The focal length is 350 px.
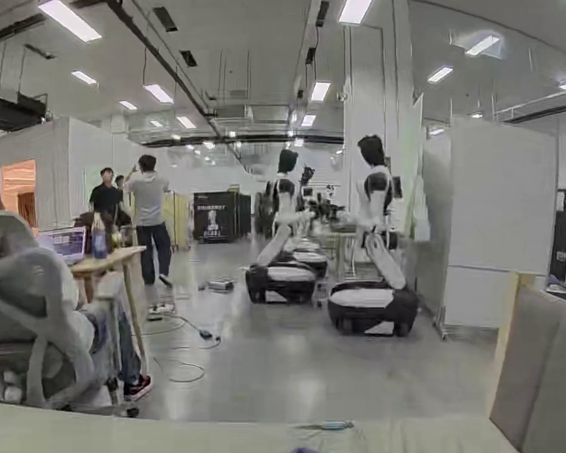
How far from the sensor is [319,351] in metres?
2.25

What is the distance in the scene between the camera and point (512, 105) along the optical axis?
620.1cm

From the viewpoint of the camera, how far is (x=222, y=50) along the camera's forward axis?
21.998ft

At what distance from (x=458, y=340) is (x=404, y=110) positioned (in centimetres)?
410.6

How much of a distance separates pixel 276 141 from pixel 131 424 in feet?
23.12

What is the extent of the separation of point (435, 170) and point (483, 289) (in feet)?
3.69

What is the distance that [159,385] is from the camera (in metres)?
1.72

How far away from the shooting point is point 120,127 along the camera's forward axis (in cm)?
724.1

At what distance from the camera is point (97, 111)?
694.2cm

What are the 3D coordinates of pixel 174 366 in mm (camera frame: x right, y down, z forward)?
(-696, 851, 1988)

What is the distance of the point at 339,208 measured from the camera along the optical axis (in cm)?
255.5

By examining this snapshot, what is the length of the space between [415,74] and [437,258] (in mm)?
4648

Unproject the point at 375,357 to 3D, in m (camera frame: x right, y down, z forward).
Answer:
(0.623, 0.847, 2.125)

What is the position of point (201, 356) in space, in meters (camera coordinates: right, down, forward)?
(-0.547, 0.846, 2.142)

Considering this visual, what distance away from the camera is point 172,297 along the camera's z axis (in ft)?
12.00

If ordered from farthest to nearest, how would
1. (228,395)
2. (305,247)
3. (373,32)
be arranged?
(373,32)
(305,247)
(228,395)

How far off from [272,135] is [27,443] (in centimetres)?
731.3

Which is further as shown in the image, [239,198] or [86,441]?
[239,198]

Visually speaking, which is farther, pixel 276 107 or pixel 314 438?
pixel 276 107

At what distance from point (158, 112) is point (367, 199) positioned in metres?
6.43

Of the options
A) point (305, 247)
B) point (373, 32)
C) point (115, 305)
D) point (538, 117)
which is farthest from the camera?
point (538, 117)

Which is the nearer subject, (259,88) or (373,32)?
(373,32)

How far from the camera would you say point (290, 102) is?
24.493 feet
